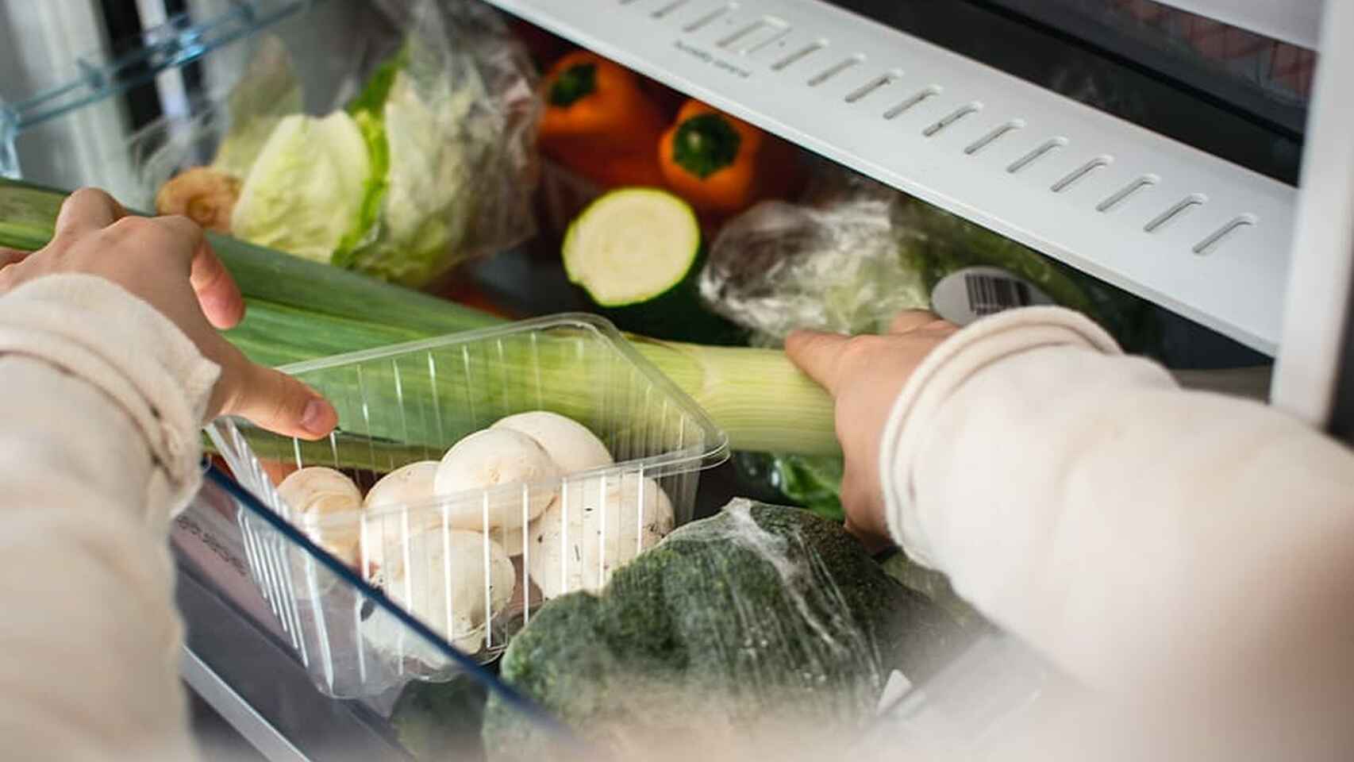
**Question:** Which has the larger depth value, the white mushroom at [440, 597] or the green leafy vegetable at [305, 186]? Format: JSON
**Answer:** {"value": "green leafy vegetable"}

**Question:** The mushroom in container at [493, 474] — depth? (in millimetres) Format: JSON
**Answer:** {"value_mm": 837}

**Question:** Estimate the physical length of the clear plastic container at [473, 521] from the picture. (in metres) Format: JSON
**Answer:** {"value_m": 0.171}

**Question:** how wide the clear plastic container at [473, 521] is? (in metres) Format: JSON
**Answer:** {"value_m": 0.109}

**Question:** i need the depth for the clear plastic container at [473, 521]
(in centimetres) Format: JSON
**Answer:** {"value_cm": 81.9}

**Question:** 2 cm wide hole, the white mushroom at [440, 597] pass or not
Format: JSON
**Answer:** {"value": false}

